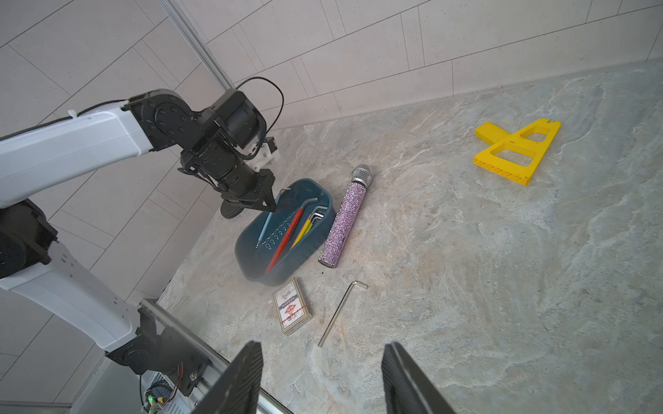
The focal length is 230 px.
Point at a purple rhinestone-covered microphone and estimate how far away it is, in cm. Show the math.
Location: (362, 173)
Edges: (327, 266), (366, 165)
Size in pixels = sqrt((366 - 327)^2 + (266 - 165)^2) = 108 px
True size: about 23.3 cm
Depth = focal length * true size / size in pixels = 230 * 23.3 / 108 = 49.6 cm
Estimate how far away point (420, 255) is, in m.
0.40
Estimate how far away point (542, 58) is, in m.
0.47
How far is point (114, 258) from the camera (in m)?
0.66
